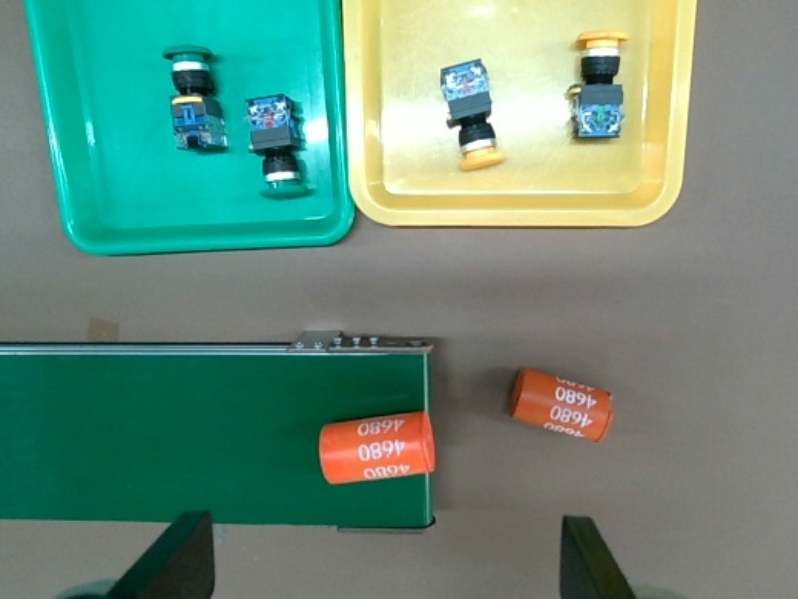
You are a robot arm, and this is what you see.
Question: fingertips—the yellow tray at x=425, y=8 distance in inches? Round it. Say it as you would aloud.
Answer: Seventeen inches

